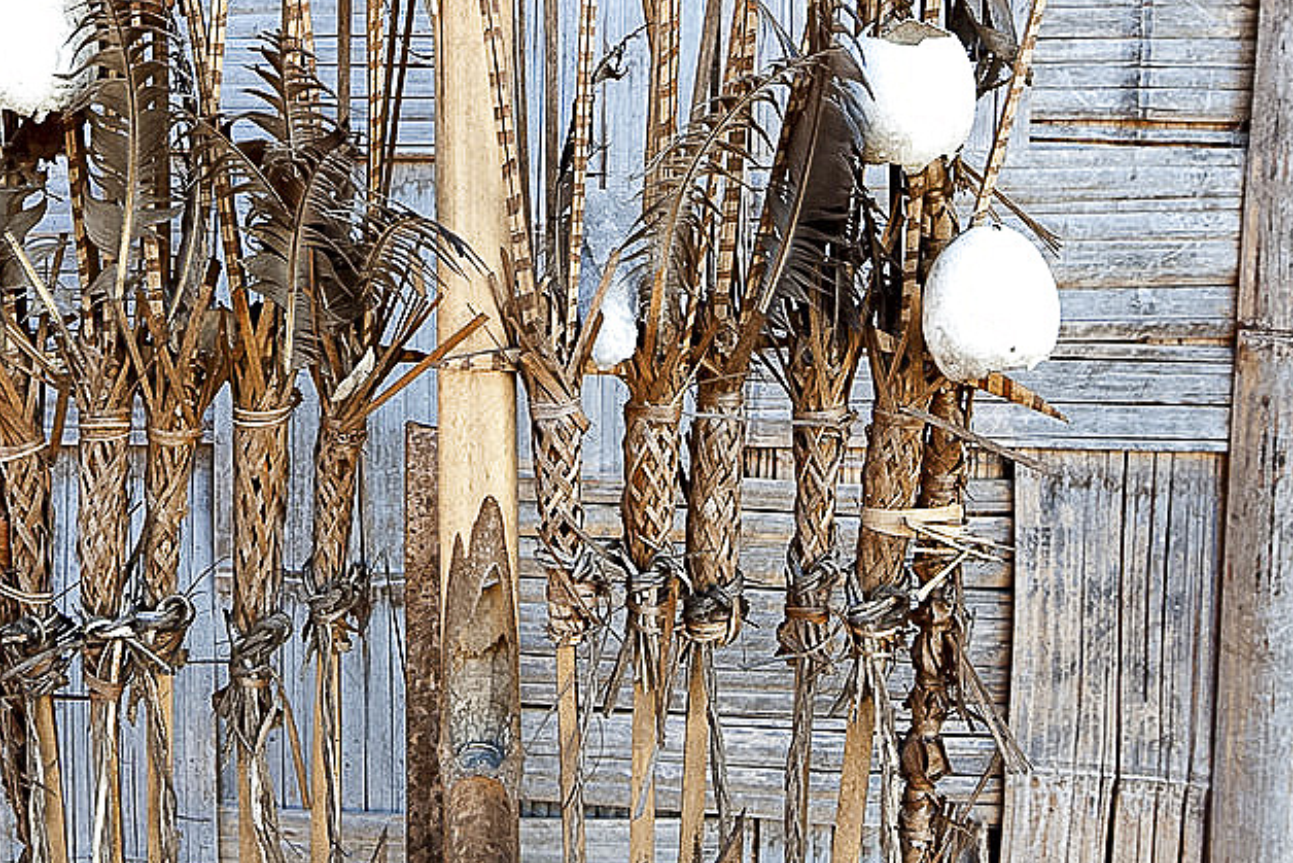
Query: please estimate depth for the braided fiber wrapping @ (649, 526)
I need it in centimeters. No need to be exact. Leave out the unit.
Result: 67
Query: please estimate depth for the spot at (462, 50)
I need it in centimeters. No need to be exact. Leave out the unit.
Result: 66
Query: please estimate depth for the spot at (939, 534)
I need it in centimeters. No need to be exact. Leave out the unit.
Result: 66
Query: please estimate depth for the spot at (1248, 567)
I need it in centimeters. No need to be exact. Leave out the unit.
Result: 94
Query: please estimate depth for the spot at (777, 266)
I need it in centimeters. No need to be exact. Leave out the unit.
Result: 66
